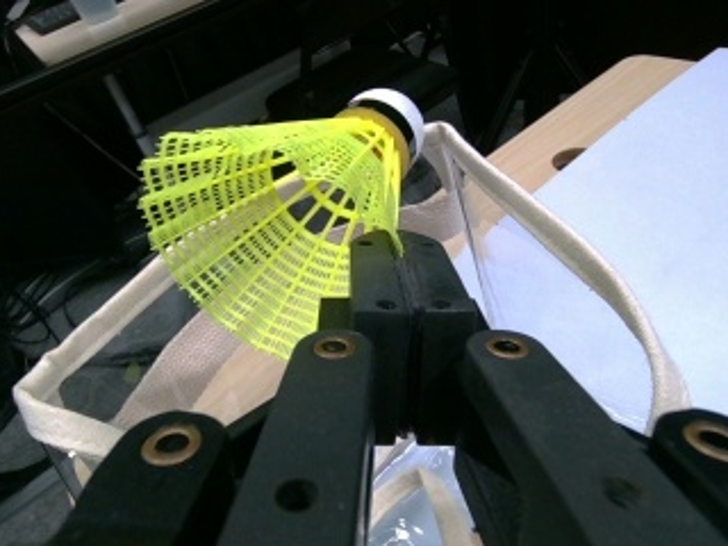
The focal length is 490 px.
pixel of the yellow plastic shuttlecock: 276,228
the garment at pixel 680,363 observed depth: not in view
